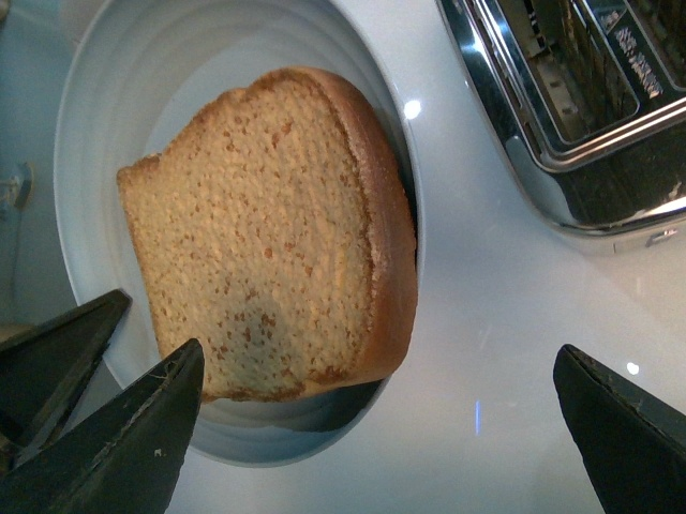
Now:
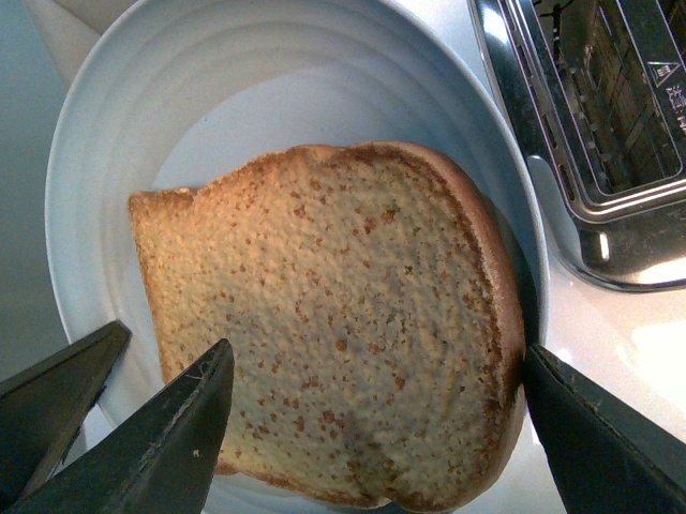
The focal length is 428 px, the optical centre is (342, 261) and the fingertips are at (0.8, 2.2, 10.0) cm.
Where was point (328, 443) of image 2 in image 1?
[267, 345]
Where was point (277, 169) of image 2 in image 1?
[212, 116]
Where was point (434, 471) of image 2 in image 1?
[338, 341]
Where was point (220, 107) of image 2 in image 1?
[183, 87]
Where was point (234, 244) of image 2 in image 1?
[190, 190]
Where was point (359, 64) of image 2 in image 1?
[279, 25]
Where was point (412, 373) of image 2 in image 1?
[315, 258]
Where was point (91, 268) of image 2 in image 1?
[97, 244]
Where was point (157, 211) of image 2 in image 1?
[136, 178]
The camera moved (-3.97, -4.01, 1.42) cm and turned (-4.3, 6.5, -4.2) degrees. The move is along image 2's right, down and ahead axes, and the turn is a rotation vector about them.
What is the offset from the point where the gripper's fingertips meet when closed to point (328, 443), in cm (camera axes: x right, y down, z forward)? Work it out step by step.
Match in image 1: (267, 345)
Lens distortion: small
Without the rotation = (267, 345) rotated by (4.3, -6.5, 4.2) degrees = (212, 306)
Shift in y = 306 − 443 = -137 px
Pixels from centre = 306 − 261 = 45 px
Depth = (focal length × move down − pixels from centre × move ahead) / shift = (428 × (-4.01) − 45 × 1.42) / (-137) = (-1716.28 − 63.9) / (-137) = -1780.18 / (-137) = 13.0 cm
Right of the camera = (x − centre x) × depth / focal length = (328 − 342) × 13.0 / 428 = -0.4 cm
Down from the camera = (y − centre y) × depth / focal length = (443 − 261) × 13.0 / 428 = 5.5 cm
From the fingertips = (right, down, depth) − fingertips = (-0.4, 5.5, 13.0) − (0.8, 2.2, 10.0) = (-1.2, 3.3, 3.0) cm
Between the fingers? no
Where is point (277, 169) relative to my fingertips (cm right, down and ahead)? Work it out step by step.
Match in image 1: (212, 116)
Lens distortion: small
Without the rotation = (212, 116) rotated by (4.3, -6.5, 4.2) degrees = (165, 60)
Shift in x = 165 − 277 = -112 px
Pixels from centre = 165 − 342 = -177 px
Depth = (focal length × move right − pixels from centre × move ahead) / shift = (428 × (-3.97) − (-177) × 1.42) / (-112) = (-1699.16 − (-251.34)) / (-112) = -1447.82 / (-112) = 12.9 cm
Right of the camera = (x − centre x) × depth / focal length = (277 − 342) × 12.9 / 428 = -2.0 cm
Down from the camera = (y − centre y) × depth / focal length = (169 − 261) × 12.9 / 428 = -2.8 cm
From the fingertips = (right, down, depth) − fingertips = (-2.0, -2.8, 12.9) − (0.8, 2.2, 10.0) = (-2.8, -5.0, 2.9) cm
Between the fingers? no
